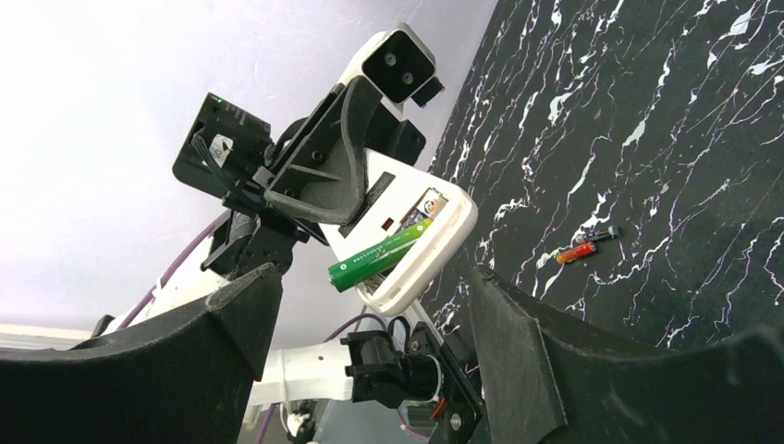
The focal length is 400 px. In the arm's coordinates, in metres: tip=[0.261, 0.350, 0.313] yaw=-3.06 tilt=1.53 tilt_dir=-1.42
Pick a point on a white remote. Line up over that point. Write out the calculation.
White remote: at (439, 248)
Going straight down, the gripper lands at: (371, 273)
Error right in the picture ≈ 0.025 m
Error up in the picture ≈ 0.001 m
Picture right, in the arm's axes = (cos(yaw), sin(yaw)) = (cos(-3.06), sin(-3.06)) = (-0.997, -0.082)
Picture up, in the arm's axes = (-sin(yaw), cos(yaw)) = (0.082, -0.997)
Move = error right · picture right + error up · picture up = 0.025 · (-0.997, -0.082) + 0.001 · (0.082, -0.997) = (-0.025, -0.003) m
Goal = tip + move = (0.261, 0.350) + (-0.025, -0.003) = (0.236, 0.347) m
Length of the move = √((-0.025)² + (-0.003)²) = 0.025 m
Lined up before the move (within 0.02 m)? 0.025 ≥ 0.02, so no
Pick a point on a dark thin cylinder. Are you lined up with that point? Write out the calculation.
Dark thin cylinder: at (601, 236)
Going straight down, the gripper lands at: (371, 273)
Error right in the picture ≈ -0.069 m (as if seen from straight overhead; perspective puts the point's pixel right of the landing spot)
Error up in the picture ≈ 0.145 m
Picture right, in the arm's axes = (cos(yaw), sin(yaw)) = (cos(-3.06), sin(-3.06)) = (-0.997, -0.082)
Picture up, in the arm's axes = (-sin(yaw), cos(yaw)) = (0.082, -0.997)
Move = error right · picture right + error up · picture up = -0.069 · (-0.997, -0.082) + 0.145 · (0.082, -0.997) = (0.081, -0.139) m
Goal = tip + move = (0.261, 0.350) + (0.081, -0.139) = (0.342, 0.211) m
Length of the move = √(0.081² + (-0.139)²) = 0.161 m
Lined up (within 0.02 m)? 0.161 ≥ 0.02, so no
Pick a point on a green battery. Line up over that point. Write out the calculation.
Green battery: at (377, 255)
Going straight down, the gripper lands at: (371, 273)
Error right in the picture ≈ 0.009 m
Error up in the picture ≈ 0.002 m
Picture right, in the arm's axes = (cos(yaw), sin(yaw)) = (cos(-3.06), sin(-3.06)) = (-0.997, -0.082)
Picture up, in the arm's axes = (-sin(yaw), cos(yaw)) = (0.082, -0.997)
Move = error right · picture right + error up · picture up = 0.009 · (-0.997, -0.082) + 0.002 · (0.082, -0.997) = (-0.009, -0.003) m
Goal = tip + move = (0.261, 0.350) + (-0.009, -0.003) = (0.252, 0.347) m
Length of the move = √((-0.009)² + (-0.003)²) = 0.009 m
Lined up before the move (within 0.02 m)? 0.009 < 0.02, so yes
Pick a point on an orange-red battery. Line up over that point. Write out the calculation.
Orange-red battery: at (574, 252)
Going straight down, the gripper lands at: (371, 273)
Error right in the picture ≈ -0.102 m (as if seen from straight overhead; perspective puts the point's pixel right of the landing spot)
Error up in the picture ≈ 0.143 m
Picture right, in the arm's axes = (cos(yaw), sin(yaw)) = (cos(-3.06), sin(-3.06)) = (-0.997, -0.082)
Picture up, in the arm's axes = (-sin(yaw), cos(yaw)) = (0.082, -0.997)
Move = error right · picture right + error up · picture up = -0.102 · (-0.997, -0.082) + 0.143 · (0.082, -0.997) = (0.113, -0.134) m
Goal = tip + move = (0.261, 0.350) + (0.113, -0.134) = (0.374, 0.216) m
Length of the move = √(0.113² + (-0.134)²) = 0.175 m
Lined up before the move (within 0.02 m)? 0.175 ≥ 0.02, so no
